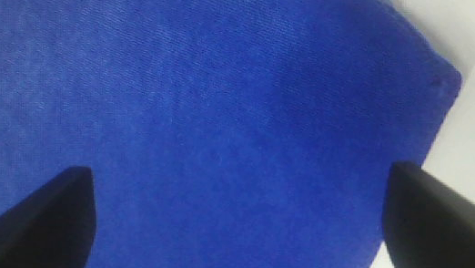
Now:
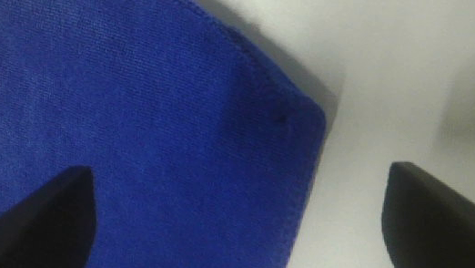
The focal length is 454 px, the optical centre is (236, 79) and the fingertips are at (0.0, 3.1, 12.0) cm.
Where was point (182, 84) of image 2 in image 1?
[318, 47]
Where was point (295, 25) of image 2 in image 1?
[436, 4]
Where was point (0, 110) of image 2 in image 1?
[126, 60]
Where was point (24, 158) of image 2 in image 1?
[145, 105]
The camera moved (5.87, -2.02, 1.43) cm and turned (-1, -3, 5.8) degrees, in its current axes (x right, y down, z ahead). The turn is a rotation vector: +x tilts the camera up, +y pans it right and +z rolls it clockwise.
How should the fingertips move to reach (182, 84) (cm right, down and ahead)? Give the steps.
Match in image 1: (318, 47)
Lens distortion: small
Without the rotation = (318, 47) rotated by (1, 3, -5.8) degrees = (339, 29)
Disparity in x = 339 - 182 = 157 px
Pixels from centre = 339 - 236 = 103 px
Depth = (focal length * move right - pixels from centre * move ahead) / disparity = (454 * 5.87 - 103 * 1.43) / 157 = (2664.98 - 147.29) / 157 = 2517.69 / 157 = 16.0 cm
Right of the camera = (x - centre x) * depth / focal length = (182 - 236) * 16.0 / 454 = -1.9 cm
Down from the camera = (y - centre y) * depth / focal length = (84 - 79) * 16.0 / 454 = 0.2 cm
Offset = (right, down, depth) - fingertips = (-1.9, 0.2, 16.0) - (0.0, 3.1, 12.0) = (-1.9, -2.9, 4.0) cm
Between the fingers? no
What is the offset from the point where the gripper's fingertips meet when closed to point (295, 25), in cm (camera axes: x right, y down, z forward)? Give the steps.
Match in image 1: (436, 4)
Lens distortion: small
Without the rotation = (436, 4) rotated by (1, 3, -5.8) degrees = (456, -28)
Disparity in x = 456 - 295 = 161 px
Pixels from centre = 456 - 236 = 220 px
Depth = (focal length * move right - pixels from centre * move ahead) / disparity = (454 * 5.87 - 220 * 1.43) / 161 = (2664.98 - 314.6) / 161 = 2350.38 / 161 = 14.6 cm
Right of the camera = (x - centre x) * depth / focal length = (295 - 236) * 14.6 / 454 = 1.9 cm
Down from the camera = (y - centre y) * depth / focal length = (25 - 79) * 14.6 / 454 = -1.7 cm
Offset = (right, down, depth) - fingertips = (1.9, -1.7, 14.6) - (0.0, 3.1, 12.0) = (1.9, -4.8, 2.6) cm
Between the fingers? no
